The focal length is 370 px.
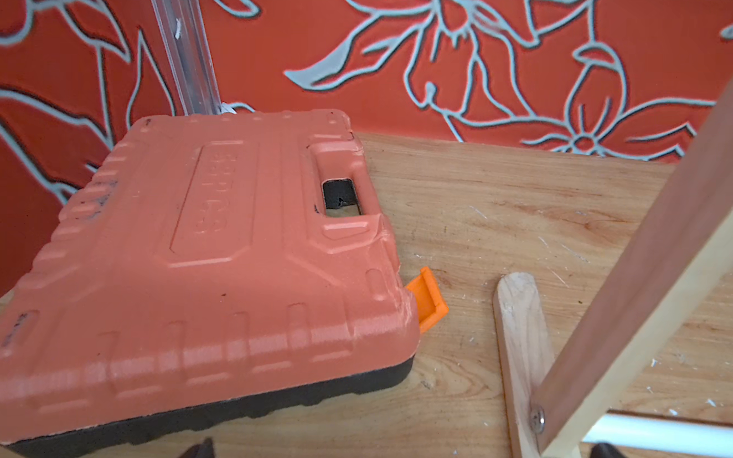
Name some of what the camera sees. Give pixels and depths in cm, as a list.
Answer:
- orange case (210,251): 21.4 cm

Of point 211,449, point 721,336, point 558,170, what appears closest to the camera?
point 211,449

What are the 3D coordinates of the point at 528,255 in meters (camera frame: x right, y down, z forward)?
(0.137, 0.021, 0.298)

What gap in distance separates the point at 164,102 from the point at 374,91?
244 millimetres

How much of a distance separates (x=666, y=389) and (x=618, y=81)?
1.149ft

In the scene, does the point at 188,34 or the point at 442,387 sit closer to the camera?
the point at 442,387

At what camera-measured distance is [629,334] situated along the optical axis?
0.117 meters

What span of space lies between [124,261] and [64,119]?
0.741 ft

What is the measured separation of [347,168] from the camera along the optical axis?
323mm

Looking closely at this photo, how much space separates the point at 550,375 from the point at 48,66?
0.431 metres

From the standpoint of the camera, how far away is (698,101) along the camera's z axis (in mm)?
410

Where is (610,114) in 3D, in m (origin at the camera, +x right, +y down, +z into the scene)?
(0.300, -0.130, 0.436)

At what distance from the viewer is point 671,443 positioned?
0.168 metres

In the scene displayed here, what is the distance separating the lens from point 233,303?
0.601 ft

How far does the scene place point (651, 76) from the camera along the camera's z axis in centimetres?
40.7

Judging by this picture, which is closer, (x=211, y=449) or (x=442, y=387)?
(x=211, y=449)

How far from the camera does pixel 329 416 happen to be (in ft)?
0.634

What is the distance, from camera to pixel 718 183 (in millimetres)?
91
